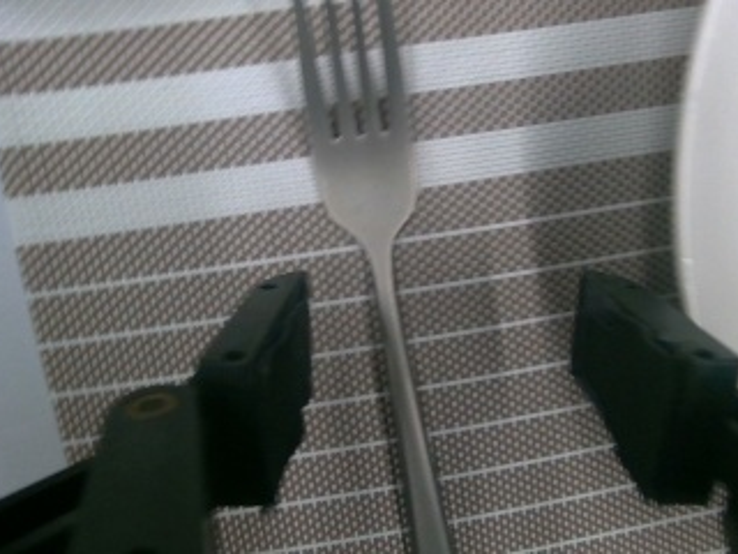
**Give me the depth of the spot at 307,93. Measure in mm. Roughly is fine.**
The spot at 307,93 sits about 119 millimeters away.

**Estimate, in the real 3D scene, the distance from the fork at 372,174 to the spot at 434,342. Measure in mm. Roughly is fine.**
Approximately 46 millimeters.

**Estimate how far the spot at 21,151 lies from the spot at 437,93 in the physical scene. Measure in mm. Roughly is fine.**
roughly 99 millimeters

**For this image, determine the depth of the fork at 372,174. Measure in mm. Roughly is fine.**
Roughly 122 millimeters from the viewpoint.

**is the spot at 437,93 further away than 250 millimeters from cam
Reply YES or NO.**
NO.

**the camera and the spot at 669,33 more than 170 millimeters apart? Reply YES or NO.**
NO.

